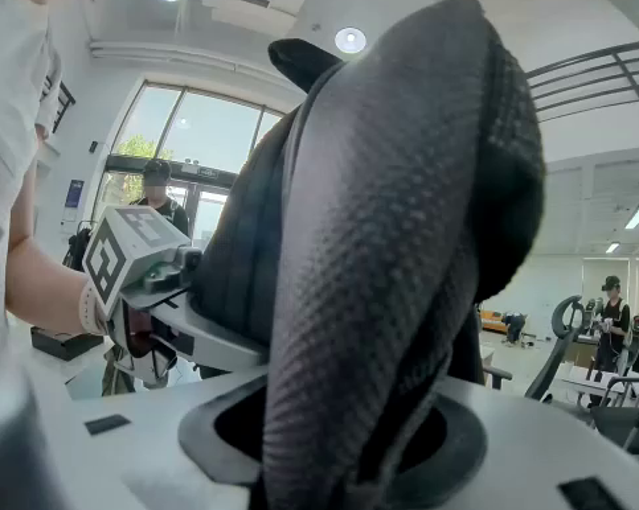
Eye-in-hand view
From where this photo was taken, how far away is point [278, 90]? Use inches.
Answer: 125.9 inches.
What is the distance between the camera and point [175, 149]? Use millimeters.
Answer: 2912 millimeters.
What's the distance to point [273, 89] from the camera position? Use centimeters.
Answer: 315.9 centimeters.
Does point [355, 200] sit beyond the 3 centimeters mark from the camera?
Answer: Yes.
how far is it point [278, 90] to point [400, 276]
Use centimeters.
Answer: 454.4 centimeters.
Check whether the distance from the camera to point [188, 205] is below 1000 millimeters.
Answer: No.
